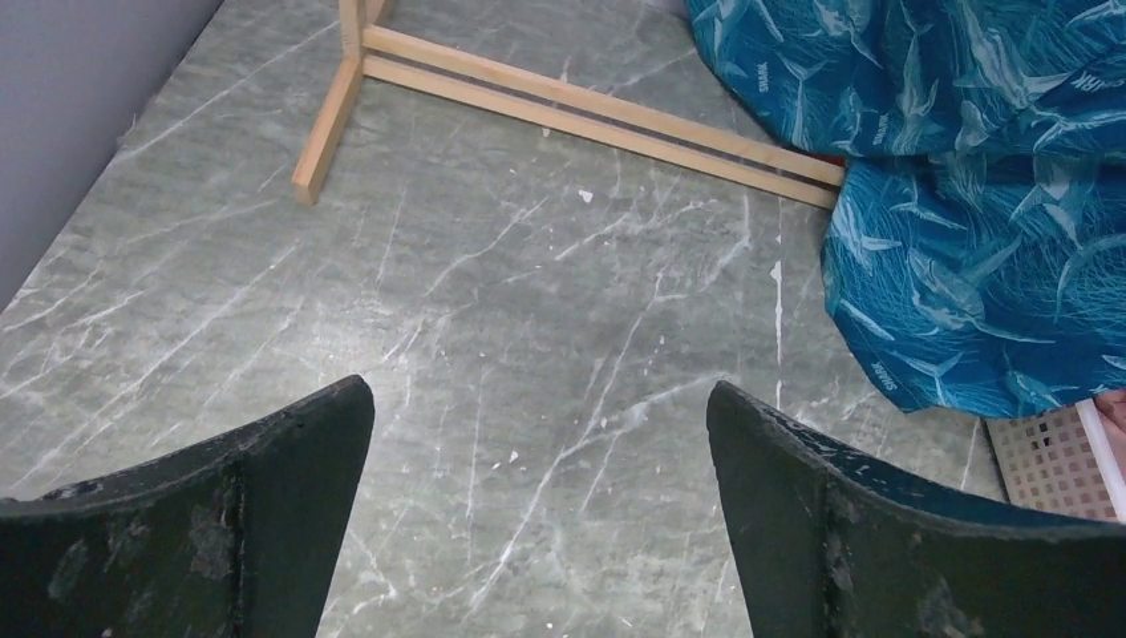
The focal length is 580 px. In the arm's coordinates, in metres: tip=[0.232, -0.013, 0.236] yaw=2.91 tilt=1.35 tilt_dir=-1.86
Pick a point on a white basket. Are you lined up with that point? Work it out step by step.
White basket: pixel (1061, 472)
Spot straight below the gripper: (449, 510)
Gap right in the image: about 0.417 m
Gap up in the image: about 0.037 m
Image right, in the arm's axes = (cos(yaw), sin(yaw)) = (cos(2.91), sin(2.91)) = (-0.973, 0.230)
Image up, in the arm's axes = (-sin(yaw), cos(yaw)) = (-0.230, -0.973)
Move = gap right * image right + gap up * image up = 0.417 * (-0.973, 0.230) + 0.037 * (-0.230, -0.973) = (-0.414, 0.060) m
New position = tip + move = (0.232, -0.013) + (-0.414, 0.060) = (-0.182, 0.047) m
Length of the move = sqrt((-0.414)^2 + 0.060^2) = 0.418 m
Lined up (within 0.02 m)? 0.418 >= 0.02, so no
